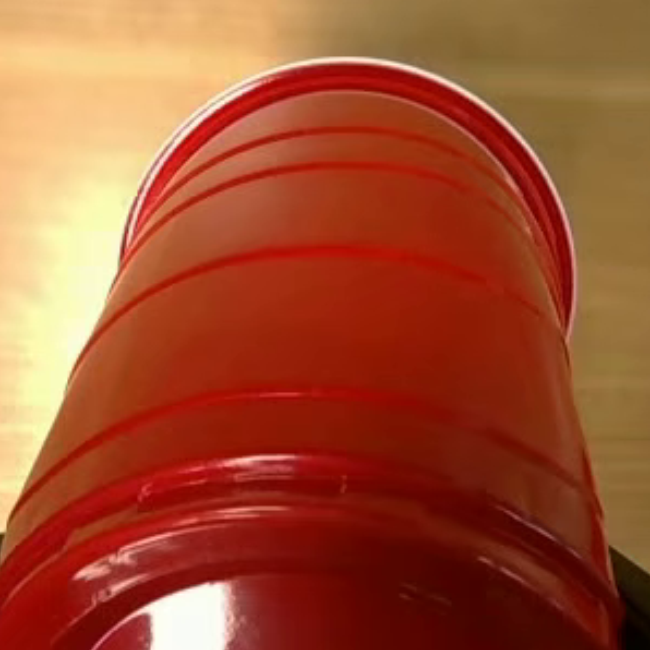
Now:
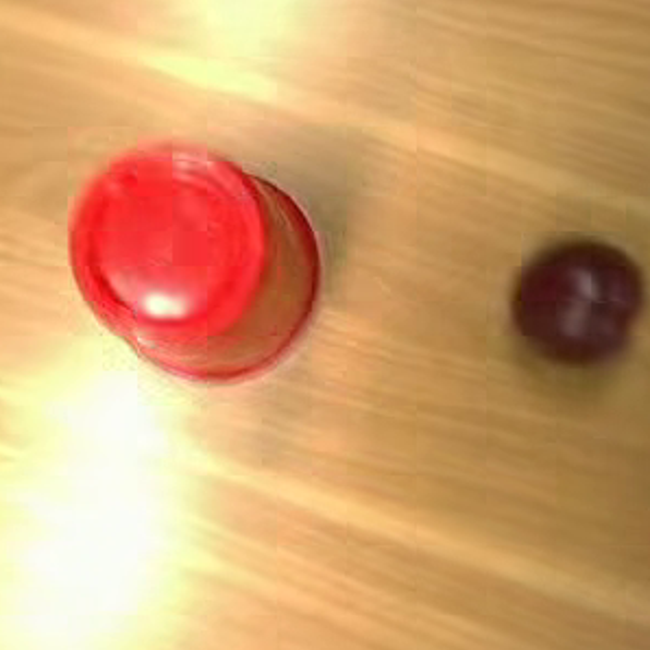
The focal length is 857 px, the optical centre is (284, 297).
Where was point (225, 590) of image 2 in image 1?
out of view
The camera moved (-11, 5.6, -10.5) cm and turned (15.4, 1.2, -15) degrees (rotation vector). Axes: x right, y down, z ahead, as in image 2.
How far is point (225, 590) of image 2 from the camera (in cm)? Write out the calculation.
Same point in image 1: out of view, so can't triangulate
Depth ≈ 36.6 cm
